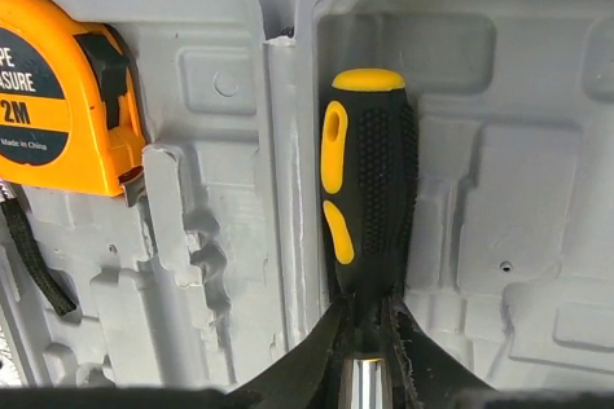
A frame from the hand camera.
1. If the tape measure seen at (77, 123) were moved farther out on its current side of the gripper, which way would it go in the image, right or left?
left
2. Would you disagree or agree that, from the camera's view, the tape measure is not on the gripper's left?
disagree
